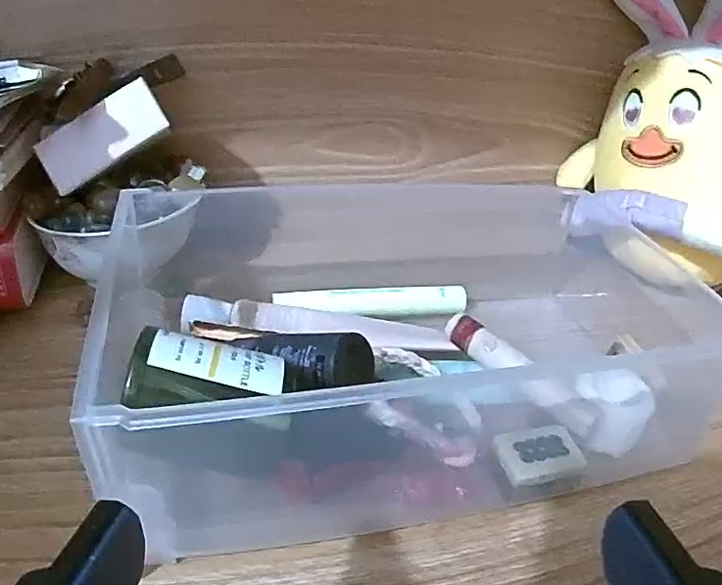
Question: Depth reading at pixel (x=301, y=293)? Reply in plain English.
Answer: Looks like 31.8 cm.

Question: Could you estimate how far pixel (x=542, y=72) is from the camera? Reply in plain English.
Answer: About 42.7 cm.

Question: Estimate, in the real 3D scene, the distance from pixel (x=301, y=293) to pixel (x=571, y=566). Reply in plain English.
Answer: Estimated: 19.1 cm.

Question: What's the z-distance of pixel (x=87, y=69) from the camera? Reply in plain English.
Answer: 29.2 cm.

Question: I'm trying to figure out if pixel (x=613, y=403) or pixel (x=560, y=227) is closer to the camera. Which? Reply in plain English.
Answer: Closer: pixel (x=613, y=403)

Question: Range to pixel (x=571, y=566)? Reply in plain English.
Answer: Pixel (x=571, y=566) sits about 20.1 cm away.

